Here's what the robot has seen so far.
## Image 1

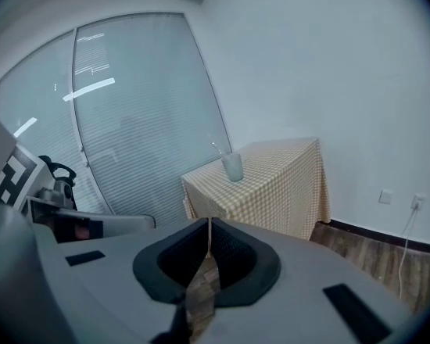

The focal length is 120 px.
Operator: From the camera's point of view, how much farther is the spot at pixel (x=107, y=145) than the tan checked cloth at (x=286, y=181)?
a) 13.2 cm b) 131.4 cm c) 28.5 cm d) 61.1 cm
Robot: a) 13.2 cm
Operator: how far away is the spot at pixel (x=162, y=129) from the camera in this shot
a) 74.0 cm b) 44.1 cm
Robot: a) 74.0 cm
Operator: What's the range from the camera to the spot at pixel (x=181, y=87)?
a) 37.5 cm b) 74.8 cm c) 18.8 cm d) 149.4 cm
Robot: b) 74.8 cm
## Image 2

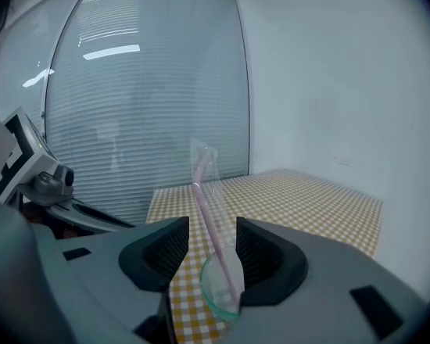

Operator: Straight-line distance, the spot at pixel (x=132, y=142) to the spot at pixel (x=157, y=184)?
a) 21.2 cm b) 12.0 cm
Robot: a) 21.2 cm
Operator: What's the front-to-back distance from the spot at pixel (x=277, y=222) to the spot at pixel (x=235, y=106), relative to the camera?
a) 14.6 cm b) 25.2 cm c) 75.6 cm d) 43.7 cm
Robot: b) 25.2 cm
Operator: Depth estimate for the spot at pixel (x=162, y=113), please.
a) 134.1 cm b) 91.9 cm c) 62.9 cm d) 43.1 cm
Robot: d) 43.1 cm
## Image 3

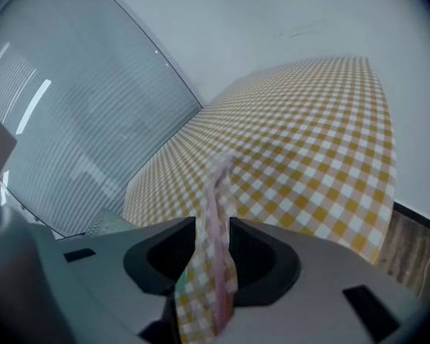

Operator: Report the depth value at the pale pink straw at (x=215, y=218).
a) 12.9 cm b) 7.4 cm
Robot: a) 12.9 cm
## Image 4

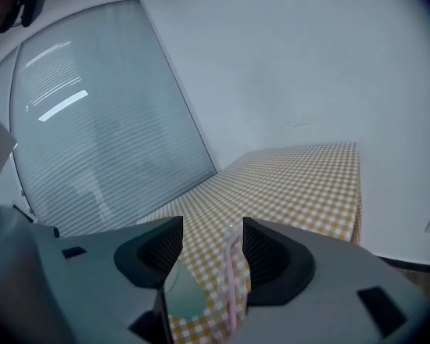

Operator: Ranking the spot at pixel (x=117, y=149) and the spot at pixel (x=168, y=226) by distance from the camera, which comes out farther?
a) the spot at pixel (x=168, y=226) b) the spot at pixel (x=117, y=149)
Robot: b) the spot at pixel (x=117, y=149)
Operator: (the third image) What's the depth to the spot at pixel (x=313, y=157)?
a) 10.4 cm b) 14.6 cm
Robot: a) 10.4 cm
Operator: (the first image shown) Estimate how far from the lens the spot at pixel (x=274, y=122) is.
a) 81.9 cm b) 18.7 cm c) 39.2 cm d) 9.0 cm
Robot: a) 81.9 cm
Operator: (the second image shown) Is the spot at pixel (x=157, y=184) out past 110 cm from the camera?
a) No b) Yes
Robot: a) No
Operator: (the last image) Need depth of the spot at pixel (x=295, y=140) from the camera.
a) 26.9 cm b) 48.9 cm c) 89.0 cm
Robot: b) 48.9 cm
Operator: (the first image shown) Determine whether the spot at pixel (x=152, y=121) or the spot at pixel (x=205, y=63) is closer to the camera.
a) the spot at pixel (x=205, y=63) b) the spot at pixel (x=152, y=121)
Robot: b) the spot at pixel (x=152, y=121)
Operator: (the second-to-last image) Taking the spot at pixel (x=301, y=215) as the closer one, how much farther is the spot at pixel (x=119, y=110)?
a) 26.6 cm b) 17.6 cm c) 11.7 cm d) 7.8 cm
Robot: a) 26.6 cm
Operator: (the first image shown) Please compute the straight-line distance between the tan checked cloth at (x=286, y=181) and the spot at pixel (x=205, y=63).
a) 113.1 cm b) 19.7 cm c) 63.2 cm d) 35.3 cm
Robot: a) 113.1 cm
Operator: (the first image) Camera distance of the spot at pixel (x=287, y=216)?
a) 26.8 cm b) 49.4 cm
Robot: b) 49.4 cm
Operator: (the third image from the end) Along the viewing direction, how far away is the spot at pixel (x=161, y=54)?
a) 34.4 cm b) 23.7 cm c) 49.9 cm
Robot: a) 34.4 cm
